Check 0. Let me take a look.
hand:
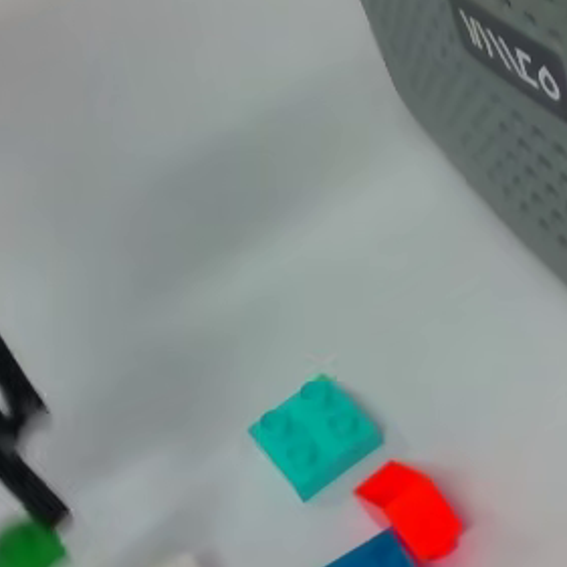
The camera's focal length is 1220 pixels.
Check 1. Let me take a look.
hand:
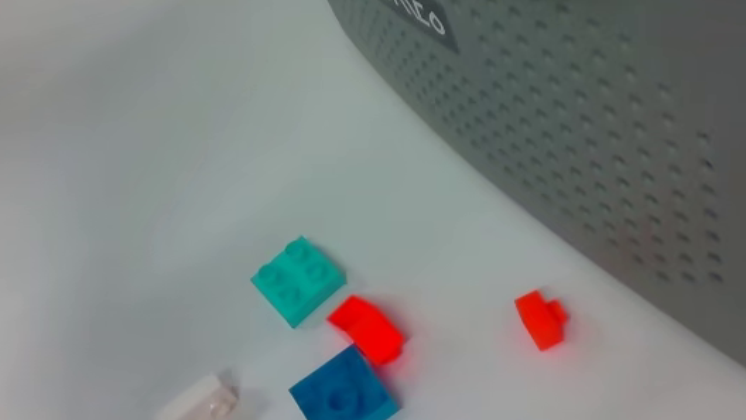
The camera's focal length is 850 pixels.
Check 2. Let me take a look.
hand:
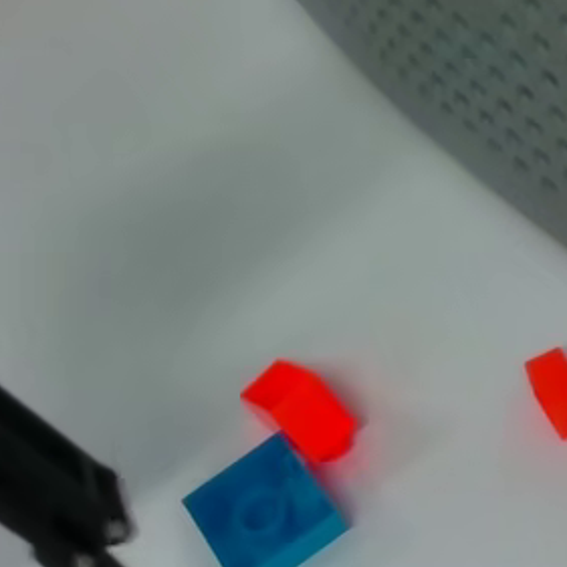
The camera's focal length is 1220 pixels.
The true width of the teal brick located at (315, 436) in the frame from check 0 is 3.2 centimeters.
